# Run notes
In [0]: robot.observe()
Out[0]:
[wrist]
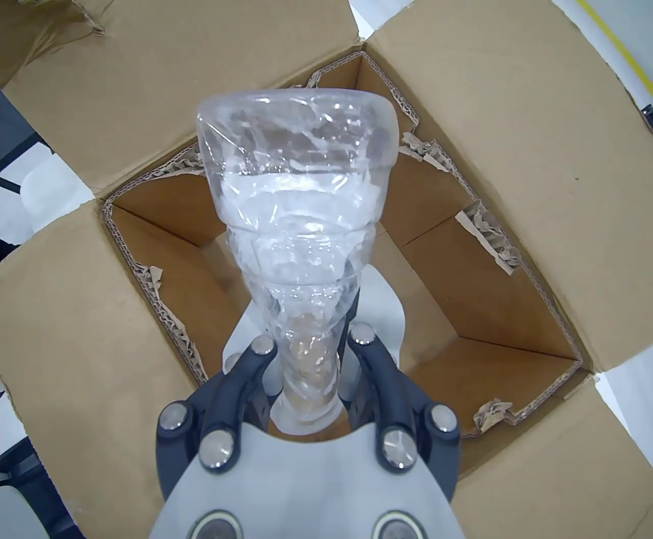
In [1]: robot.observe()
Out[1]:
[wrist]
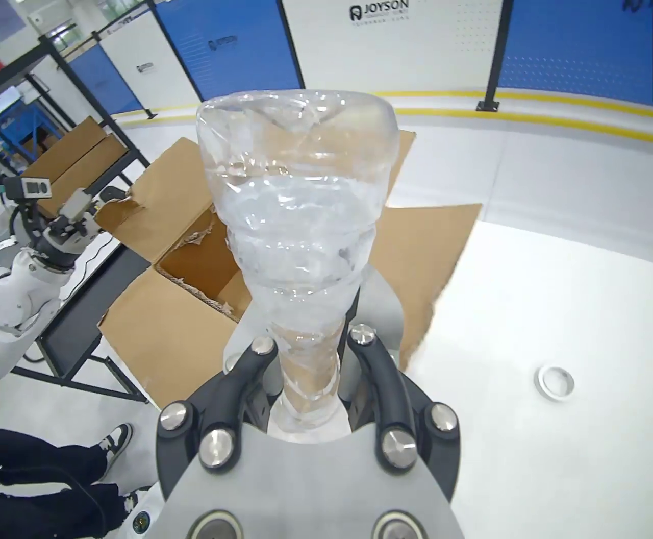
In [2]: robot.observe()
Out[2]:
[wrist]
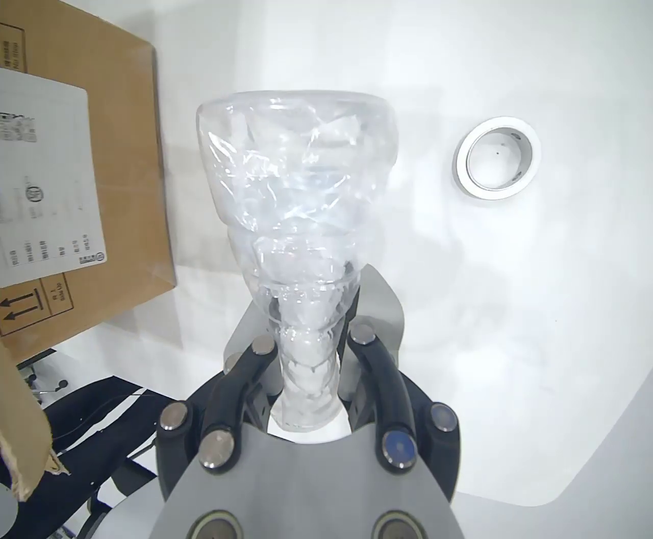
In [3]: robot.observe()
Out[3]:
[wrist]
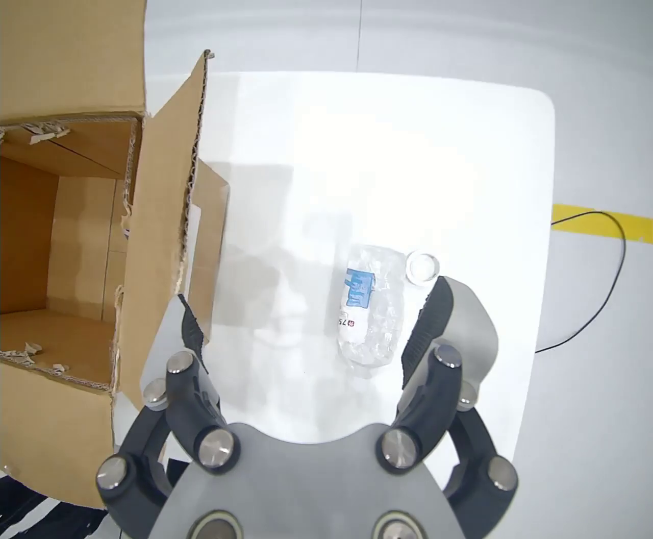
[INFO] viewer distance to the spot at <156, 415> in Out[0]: 15.6cm.
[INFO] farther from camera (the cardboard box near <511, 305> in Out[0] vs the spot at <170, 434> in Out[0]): The cardboard box near <511, 305> in Out[0].
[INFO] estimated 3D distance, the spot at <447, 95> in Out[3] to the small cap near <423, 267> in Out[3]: 24.2cm.
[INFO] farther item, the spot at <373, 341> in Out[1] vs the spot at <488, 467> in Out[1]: The spot at <488, 467> in Out[1].
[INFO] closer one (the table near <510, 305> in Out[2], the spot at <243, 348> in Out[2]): The spot at <243, 348> in Out[2].
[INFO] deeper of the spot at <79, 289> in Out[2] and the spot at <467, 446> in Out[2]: The spot at <467, 446> in Out[2].
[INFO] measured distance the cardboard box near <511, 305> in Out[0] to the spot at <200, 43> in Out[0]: 29.6cm.
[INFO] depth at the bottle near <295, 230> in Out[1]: 7.4cm.
